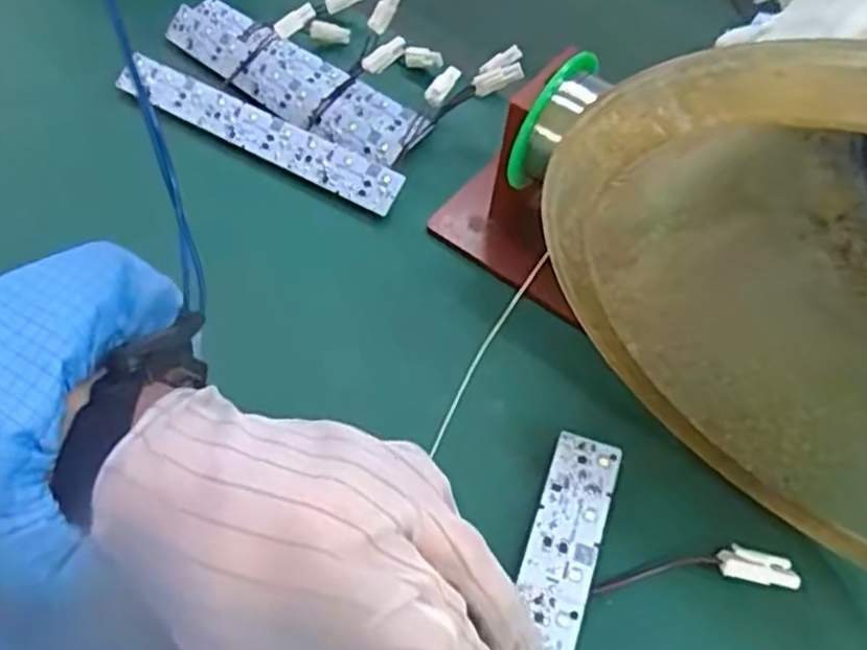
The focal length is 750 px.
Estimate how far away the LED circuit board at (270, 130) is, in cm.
42.6
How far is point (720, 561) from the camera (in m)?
0.273
